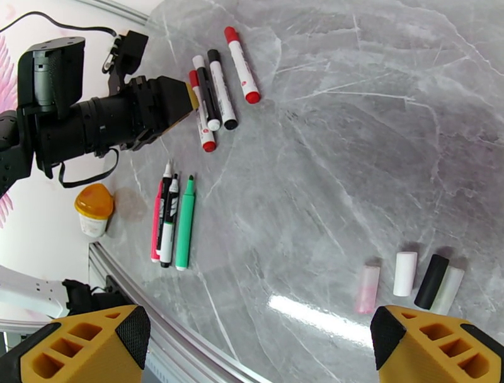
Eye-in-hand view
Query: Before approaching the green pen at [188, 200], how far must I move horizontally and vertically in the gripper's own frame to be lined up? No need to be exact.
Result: It's 0.09 m to the left and 0.07 m down.
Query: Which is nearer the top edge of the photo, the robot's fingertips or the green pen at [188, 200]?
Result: The green pen at [188, 200] is nearer the top of the photo than the robot's fingertips.
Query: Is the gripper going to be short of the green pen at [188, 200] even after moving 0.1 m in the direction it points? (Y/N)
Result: Y
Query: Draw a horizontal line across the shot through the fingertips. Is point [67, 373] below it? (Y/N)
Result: Y.
